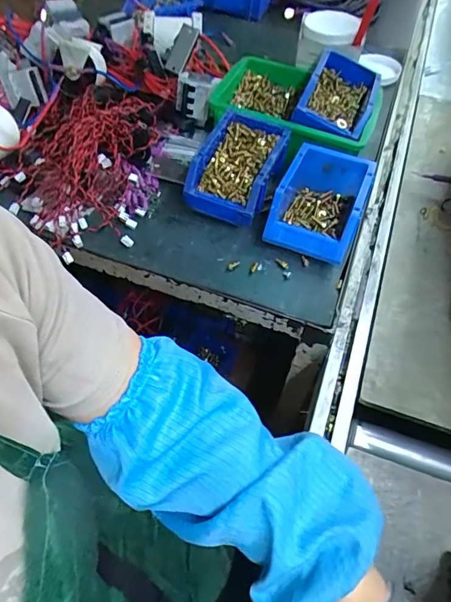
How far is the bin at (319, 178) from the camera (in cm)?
60.0
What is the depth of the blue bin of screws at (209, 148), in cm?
63.5
